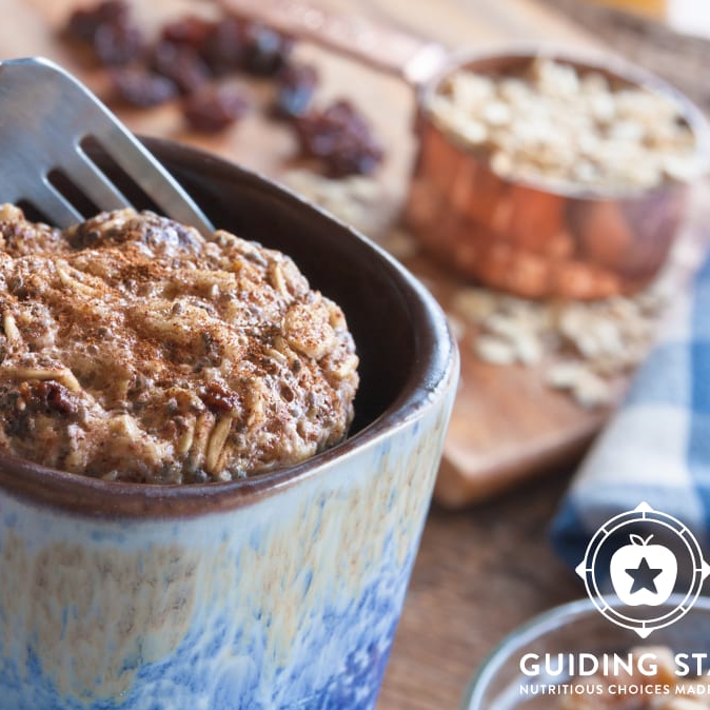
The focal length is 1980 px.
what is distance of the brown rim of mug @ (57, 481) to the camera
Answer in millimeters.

About 233 millimeters

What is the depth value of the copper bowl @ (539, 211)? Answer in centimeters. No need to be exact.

About 45 centimeters

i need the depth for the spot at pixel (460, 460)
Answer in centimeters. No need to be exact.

About 39 centimeters

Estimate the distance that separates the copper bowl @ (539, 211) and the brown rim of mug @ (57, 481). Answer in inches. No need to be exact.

About 9 inches

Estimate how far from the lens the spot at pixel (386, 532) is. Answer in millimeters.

About 254 millimeters

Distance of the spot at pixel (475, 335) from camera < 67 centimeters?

Yep

